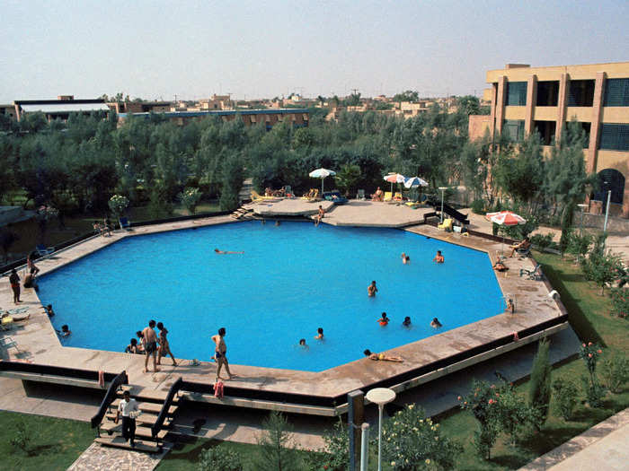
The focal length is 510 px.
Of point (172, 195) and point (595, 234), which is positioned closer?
point (595, 234)

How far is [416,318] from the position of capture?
18.8m

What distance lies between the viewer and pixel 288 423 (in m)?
12.4

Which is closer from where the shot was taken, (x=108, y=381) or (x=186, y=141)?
(x=108, y=381)

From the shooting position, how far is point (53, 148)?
33.8 metres

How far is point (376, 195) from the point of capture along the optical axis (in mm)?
35625

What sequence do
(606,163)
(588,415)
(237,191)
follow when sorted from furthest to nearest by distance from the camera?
(237,191)
(606,163)
(588,415)

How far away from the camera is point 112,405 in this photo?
1258 centimetres

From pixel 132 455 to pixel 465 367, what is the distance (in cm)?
862

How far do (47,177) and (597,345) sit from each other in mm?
30221

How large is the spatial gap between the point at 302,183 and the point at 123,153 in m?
13.6

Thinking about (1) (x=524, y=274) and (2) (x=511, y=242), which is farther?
(2) (x=511, y=242)

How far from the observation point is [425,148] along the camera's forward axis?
38.6 metres

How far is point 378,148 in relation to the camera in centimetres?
4219

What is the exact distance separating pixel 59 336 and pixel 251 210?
55.9 feet

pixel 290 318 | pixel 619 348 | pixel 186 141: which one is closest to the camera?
pixel 619 348

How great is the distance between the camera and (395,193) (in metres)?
35.5

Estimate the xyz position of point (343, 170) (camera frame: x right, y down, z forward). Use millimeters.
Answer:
(2086, -4686, 36750)

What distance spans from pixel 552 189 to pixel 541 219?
3.11m

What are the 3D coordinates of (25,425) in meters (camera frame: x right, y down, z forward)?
(-6.90, 4.55, 12.29)

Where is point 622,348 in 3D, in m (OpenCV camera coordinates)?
(9.37, 3.45, 15.66)

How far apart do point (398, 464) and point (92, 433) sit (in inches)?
297

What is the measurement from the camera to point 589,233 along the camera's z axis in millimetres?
26203
